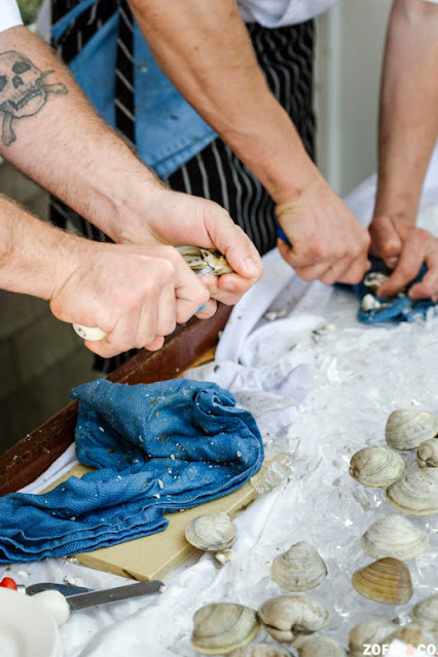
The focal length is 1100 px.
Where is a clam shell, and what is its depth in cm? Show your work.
Location: (293, 616)
Edge pixels: (259, 617), (329, 615)
Size in the image = √((329 − 259)² + (617 − 615)²) = 70 px
Actual size ≈ 6.0 cm
Distance = focal length × actual size ÷ size in the image = 1100 × 6.0 ÷ 70 = 94.3 cm
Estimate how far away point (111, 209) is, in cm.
134.9
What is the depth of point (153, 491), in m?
1.129
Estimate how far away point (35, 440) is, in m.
1.227
